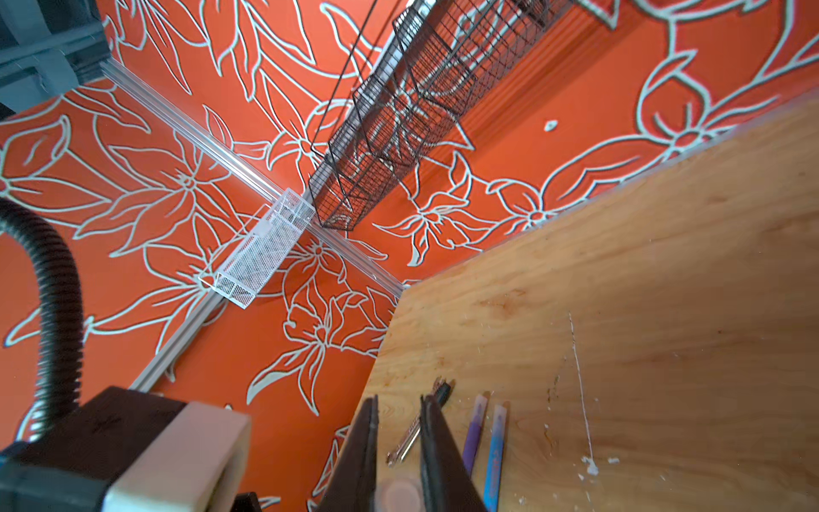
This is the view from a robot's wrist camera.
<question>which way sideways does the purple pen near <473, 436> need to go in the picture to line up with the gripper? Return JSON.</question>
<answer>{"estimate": "left"}</answer>
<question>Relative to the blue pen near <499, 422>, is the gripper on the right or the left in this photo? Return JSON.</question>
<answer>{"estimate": "left"}</answer>
